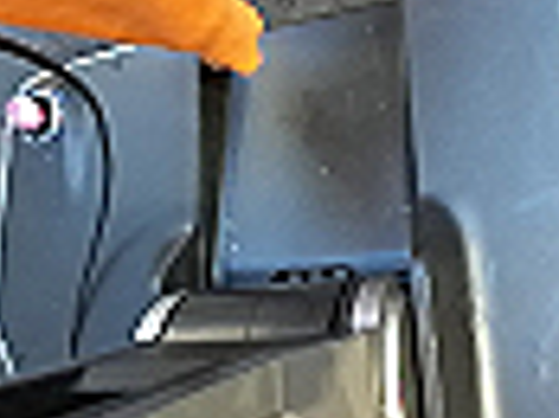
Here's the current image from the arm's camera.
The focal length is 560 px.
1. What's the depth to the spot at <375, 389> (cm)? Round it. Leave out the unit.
33
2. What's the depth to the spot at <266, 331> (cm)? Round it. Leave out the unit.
36
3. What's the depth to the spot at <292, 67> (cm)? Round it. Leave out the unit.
53
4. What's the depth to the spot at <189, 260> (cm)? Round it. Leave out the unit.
51
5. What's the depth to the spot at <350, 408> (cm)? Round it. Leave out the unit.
30
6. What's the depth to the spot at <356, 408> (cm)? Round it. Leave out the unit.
31
